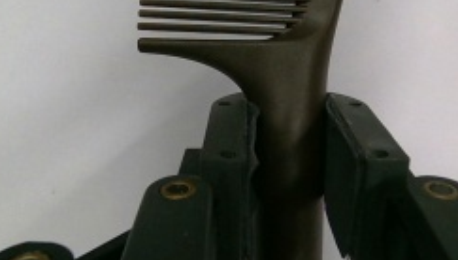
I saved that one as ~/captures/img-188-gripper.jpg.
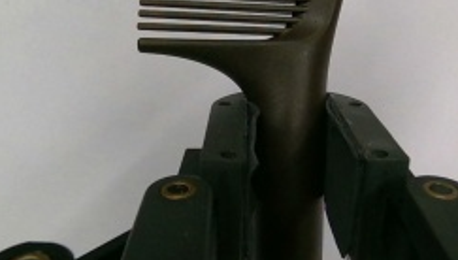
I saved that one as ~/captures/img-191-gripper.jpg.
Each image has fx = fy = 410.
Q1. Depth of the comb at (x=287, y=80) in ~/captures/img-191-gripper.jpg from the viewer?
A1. Around 9.7 centimetres.

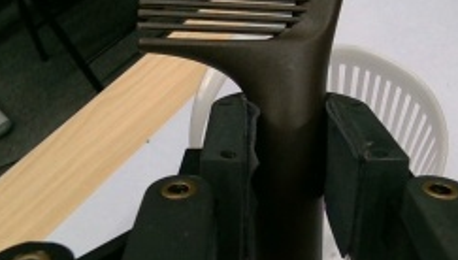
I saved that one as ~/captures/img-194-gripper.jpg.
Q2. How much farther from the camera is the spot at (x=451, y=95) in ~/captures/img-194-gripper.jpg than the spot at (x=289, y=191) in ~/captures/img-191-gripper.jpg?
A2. 20.7 centimetres.

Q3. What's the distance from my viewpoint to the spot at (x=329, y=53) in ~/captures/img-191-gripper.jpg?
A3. Around 10.0 centimetres.

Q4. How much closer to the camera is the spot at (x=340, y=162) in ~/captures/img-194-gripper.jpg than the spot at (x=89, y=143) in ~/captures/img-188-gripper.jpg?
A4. 6.2 centimetres.

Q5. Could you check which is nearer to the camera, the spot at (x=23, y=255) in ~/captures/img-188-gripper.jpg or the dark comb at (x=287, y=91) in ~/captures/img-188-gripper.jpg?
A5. The spot at (x=23, y=255) in ~/captures/img-188-gripper.jpg.

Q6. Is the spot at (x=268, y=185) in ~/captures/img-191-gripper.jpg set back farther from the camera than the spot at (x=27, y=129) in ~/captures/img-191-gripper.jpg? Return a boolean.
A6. False

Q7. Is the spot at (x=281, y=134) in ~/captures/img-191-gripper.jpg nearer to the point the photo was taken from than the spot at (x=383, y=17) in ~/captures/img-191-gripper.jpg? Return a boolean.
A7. True

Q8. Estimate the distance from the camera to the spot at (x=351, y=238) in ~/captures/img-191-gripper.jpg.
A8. Around 8.1 centimetres.

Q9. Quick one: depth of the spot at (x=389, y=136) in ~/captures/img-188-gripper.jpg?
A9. Around 8.4 centimetres.

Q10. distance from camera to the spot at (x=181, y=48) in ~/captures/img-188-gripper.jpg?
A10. Around 9.8 centimetres.

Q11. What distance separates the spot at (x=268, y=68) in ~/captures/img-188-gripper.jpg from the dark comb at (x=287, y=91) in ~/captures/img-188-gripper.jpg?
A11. Around 0.7 centimetres.

